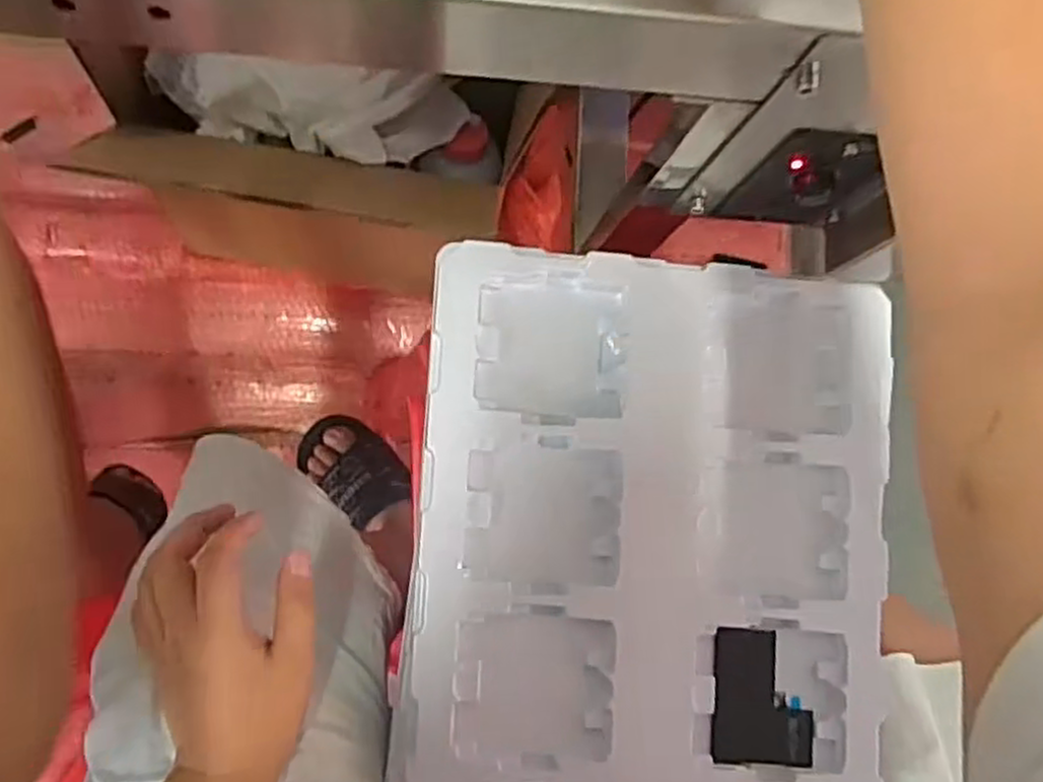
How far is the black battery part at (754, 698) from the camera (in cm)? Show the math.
Endpoints: (761, 629), (761, 766)
Physical size: about 7.9 cm
Size in the image = 766 - 629 = 137 px
Focal length: about 750 px
Distance from the camera = focal length * physical size / size in the image = 750 * 7.9 / 137 = 43.2 cm
